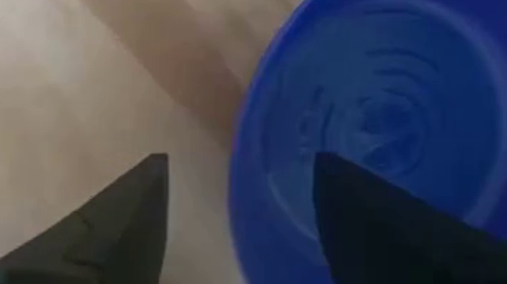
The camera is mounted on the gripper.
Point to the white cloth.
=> White cloth not visible
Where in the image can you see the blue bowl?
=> column 449, row 104
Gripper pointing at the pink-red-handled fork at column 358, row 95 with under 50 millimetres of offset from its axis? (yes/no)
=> No pink-red-handled fork in this image
